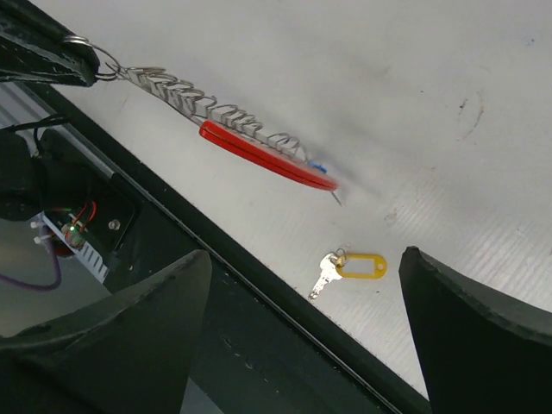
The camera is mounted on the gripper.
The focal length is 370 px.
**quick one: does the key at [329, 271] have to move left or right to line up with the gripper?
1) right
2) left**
2

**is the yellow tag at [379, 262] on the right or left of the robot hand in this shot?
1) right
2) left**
1

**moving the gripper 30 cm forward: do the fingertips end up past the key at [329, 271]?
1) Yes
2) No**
1

